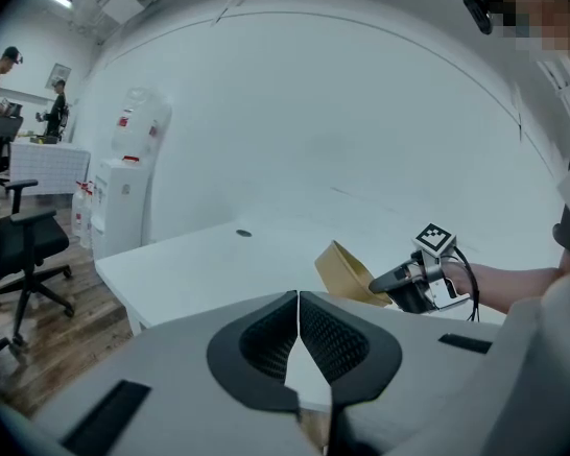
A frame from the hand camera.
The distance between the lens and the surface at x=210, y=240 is 52 cm.
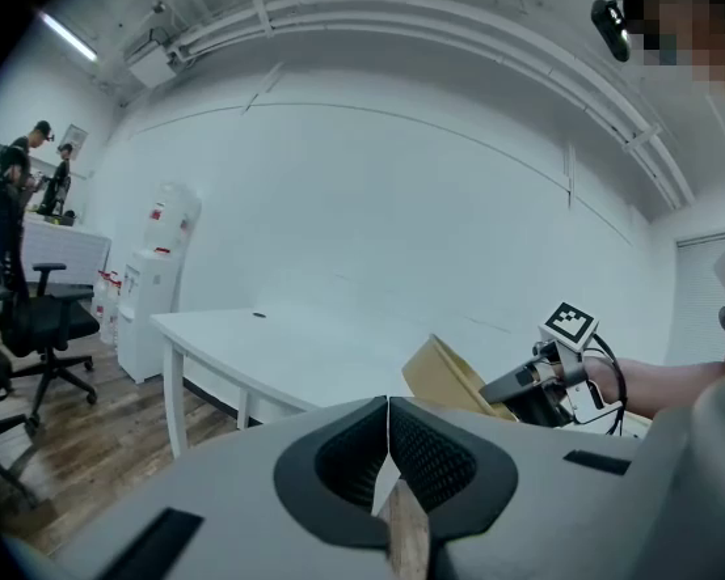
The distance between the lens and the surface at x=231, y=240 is 116 cm.
